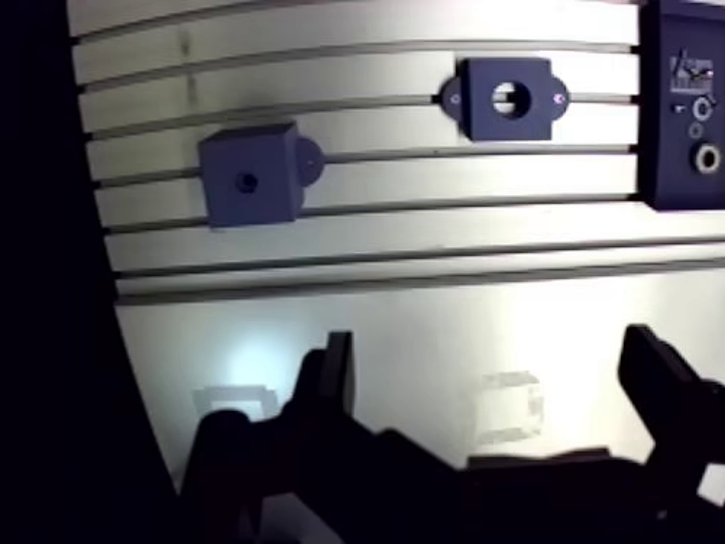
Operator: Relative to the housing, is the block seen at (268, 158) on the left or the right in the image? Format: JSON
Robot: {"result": "left"}
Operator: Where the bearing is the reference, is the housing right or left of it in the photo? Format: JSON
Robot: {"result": "left"}
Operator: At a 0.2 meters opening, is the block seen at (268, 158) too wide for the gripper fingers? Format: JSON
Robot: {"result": false}
